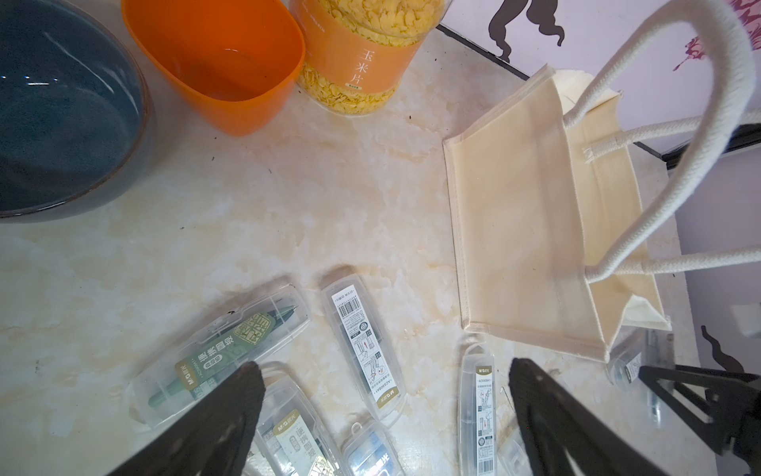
the spare cases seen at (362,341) fingertip range	0.17 m.
